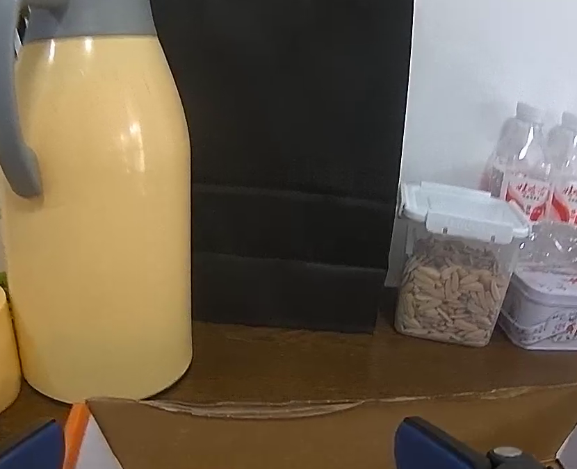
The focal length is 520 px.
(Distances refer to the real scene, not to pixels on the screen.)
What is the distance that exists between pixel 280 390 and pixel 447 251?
0.613 ft

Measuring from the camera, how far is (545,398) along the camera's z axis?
0.288 metres

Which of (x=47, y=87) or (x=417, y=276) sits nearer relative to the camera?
(x=47, y=87)

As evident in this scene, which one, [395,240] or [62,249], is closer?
[62,249]

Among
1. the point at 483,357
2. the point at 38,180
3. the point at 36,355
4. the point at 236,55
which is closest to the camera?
the point at 38,180

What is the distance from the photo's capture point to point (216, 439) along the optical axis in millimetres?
259

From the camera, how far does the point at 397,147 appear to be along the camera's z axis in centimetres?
42.4

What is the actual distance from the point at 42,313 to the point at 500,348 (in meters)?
0.405

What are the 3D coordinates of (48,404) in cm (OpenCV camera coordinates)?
(-17.2, 12.0, 33.1)

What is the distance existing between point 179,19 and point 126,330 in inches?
10.15

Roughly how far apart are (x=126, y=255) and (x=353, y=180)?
0.206 meters

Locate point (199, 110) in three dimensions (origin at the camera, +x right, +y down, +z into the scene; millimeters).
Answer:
(-73, -106, 428)

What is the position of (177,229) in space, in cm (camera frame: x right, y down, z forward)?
(-7.5, -0.4, 34.7)

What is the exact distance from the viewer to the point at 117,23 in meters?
0.290

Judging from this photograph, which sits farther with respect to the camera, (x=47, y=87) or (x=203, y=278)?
(x=203, y=278)

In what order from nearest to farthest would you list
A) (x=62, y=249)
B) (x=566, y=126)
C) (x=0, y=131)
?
(x=0, y=131), (x=62, y=249), (x=566, y=126)

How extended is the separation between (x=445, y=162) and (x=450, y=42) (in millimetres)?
132

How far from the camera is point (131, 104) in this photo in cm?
29.7

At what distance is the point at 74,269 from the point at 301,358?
20.9cm

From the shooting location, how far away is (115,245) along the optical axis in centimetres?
30.9

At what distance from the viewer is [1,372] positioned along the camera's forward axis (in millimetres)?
308

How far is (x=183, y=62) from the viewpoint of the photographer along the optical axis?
1.364 feet

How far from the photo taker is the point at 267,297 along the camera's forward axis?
1.530 feet
